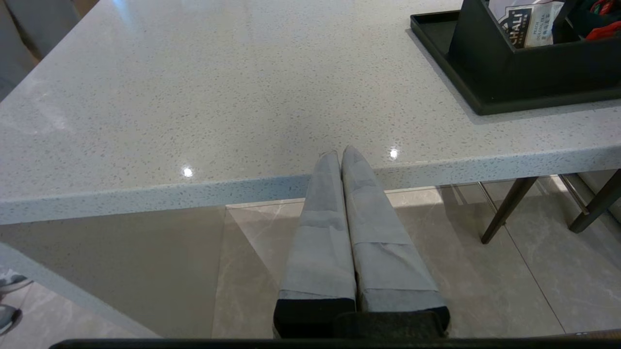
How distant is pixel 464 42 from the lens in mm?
401

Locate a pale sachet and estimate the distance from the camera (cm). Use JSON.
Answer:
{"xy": [526, 22], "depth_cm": 36.8}

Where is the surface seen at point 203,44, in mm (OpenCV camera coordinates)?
(-175, -224, 518)

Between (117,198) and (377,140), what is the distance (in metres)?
0.285

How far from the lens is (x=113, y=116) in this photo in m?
0.405

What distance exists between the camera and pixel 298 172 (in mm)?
323

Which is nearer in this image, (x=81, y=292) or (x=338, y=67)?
(x=338, y=67)

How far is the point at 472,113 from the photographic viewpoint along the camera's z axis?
37.0 cm

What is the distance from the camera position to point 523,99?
1.162ft

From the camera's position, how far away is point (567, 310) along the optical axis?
1045 mm

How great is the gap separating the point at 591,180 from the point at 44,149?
1.681 m

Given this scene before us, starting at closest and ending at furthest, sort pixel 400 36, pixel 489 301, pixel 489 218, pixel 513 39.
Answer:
pixel 513 39 < pixel 400 36 < pixel 489 301 < pixel 489 218

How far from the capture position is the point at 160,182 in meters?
0.328

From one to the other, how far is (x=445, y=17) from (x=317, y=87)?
0.893 feet

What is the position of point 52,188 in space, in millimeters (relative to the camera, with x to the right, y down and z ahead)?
(-273, 8, 334)

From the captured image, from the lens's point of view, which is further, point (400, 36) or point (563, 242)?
point (563, 242)

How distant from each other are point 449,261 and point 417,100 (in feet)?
3.158

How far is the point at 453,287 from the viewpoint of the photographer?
43.94 inches
